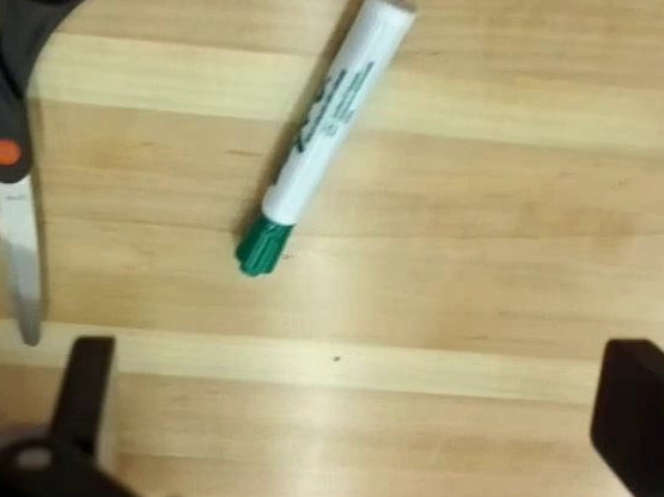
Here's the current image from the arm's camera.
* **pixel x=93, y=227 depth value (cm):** 35.3
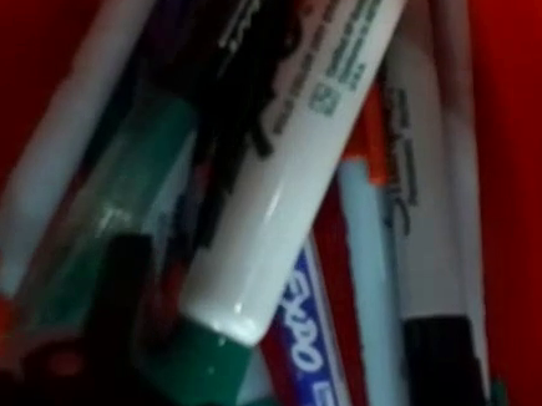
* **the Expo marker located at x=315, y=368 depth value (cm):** 17.7
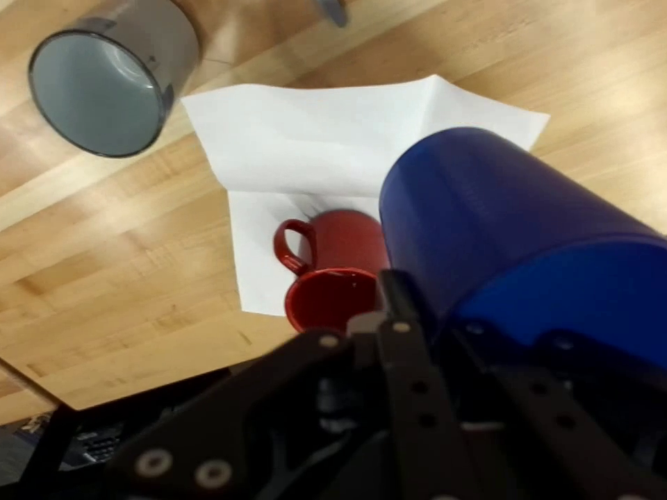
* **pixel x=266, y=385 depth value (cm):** 10.2
